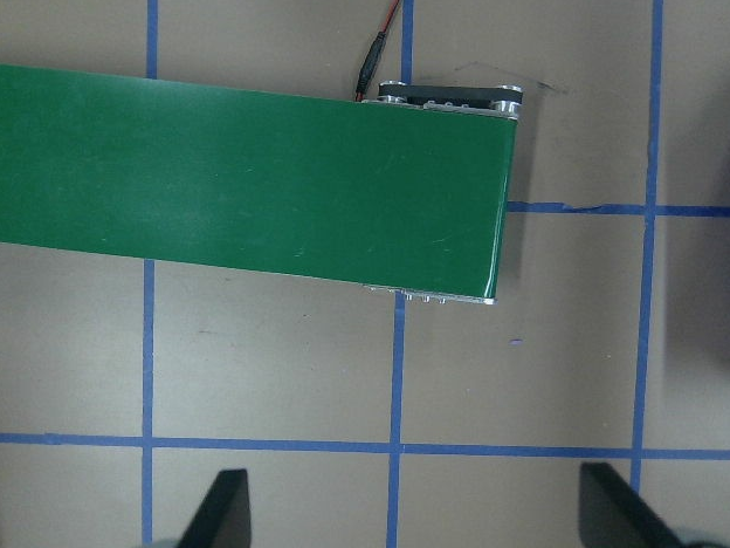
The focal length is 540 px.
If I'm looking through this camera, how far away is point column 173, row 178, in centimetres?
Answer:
Around 45.4 cm.
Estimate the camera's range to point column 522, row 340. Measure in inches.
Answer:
I'd estimate 20.8 in.
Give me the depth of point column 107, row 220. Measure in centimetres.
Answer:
Roughly 45.5 cm from the viewpoint.
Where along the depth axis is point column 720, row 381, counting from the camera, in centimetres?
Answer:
52.8 cm or so.
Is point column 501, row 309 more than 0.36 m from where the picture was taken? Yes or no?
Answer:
Yes
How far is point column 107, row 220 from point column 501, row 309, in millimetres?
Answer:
approx 365 mm
